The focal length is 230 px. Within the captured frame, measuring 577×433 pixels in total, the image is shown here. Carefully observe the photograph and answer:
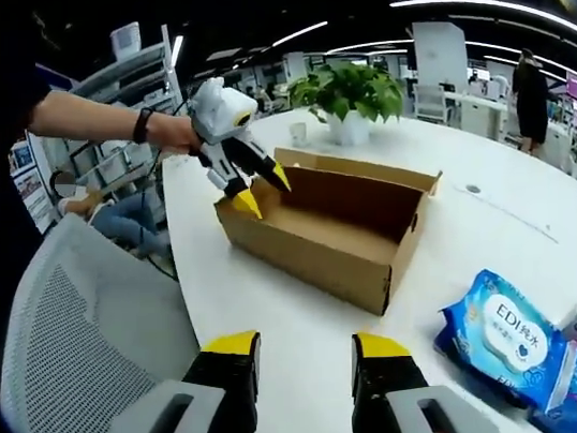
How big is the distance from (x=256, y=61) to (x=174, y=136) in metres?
6.398

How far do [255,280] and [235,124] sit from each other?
0.733 ft

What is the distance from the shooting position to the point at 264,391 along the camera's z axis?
0.185 m

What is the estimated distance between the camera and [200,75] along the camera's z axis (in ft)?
15.967

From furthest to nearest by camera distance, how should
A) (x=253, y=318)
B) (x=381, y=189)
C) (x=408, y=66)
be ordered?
(x=408, y=66) → (x=381, y=189) → (x=253, y=318)

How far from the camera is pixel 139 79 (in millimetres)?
2474

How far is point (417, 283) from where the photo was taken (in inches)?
10.02

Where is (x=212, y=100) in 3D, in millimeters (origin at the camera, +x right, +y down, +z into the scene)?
(-96, -146, 247)

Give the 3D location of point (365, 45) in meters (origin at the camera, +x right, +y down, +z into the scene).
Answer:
(1.954, -4.667, 4.571)

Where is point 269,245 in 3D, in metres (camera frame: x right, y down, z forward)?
(-0.026, 0.040, 0.306)

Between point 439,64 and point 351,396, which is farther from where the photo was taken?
point 439,64

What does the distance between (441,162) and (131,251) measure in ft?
7.668

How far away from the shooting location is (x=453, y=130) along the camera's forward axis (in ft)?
2.616

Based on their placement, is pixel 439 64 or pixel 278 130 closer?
pixel 278 130

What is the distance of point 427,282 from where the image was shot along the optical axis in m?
0.251

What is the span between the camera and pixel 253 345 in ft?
0.283

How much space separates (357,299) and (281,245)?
115 mm

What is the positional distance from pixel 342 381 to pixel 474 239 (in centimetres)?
30.4

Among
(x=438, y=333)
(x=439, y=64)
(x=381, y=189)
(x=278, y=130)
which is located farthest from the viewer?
(x=439, y=64)

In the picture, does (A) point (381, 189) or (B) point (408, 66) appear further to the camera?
(B) point (408, 66)

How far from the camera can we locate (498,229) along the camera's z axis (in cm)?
27.9

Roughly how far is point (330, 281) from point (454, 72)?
5.978 metres

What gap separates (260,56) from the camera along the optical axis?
16.555 ft
